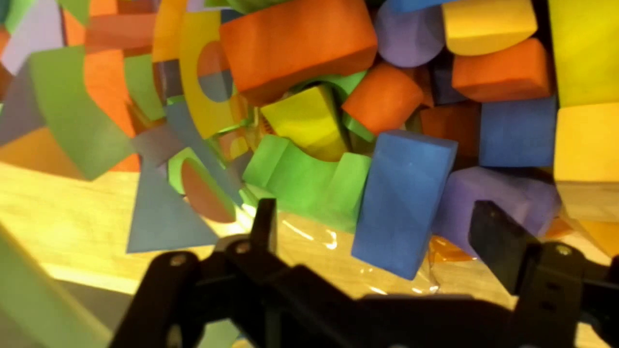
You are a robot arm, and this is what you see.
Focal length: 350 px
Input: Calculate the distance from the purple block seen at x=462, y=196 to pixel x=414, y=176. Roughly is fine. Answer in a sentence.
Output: The purple block seen at x=462, y=196 and pixel x=414, y=176 sit about 3 cm from each other.
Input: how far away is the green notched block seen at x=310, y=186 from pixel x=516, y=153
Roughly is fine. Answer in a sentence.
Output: The vector from pixel x=516, y=153 to the green notched block seen at x=310, y=186 has a length of 12 cm.
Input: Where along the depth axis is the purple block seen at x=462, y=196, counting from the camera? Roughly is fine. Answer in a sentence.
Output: From the viewpoint of this photo, the purple block seen at x=462, y=196 is 19 cm away.
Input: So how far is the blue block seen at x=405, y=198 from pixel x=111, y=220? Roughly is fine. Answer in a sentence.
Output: Pixel x=111, y=220 lies at a distance from the blue block seen at x=405, y=198 of about 29 cm.
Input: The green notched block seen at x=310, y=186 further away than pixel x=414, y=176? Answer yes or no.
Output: yes
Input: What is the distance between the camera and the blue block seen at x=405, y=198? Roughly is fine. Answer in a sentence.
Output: The camera sees the blue block seen at x=405, y=198 at a depth of 19 cm.
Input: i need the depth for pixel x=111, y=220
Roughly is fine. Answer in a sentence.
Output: The distance between the camera and pixel x=111, y=220 comes out to 34 cm.
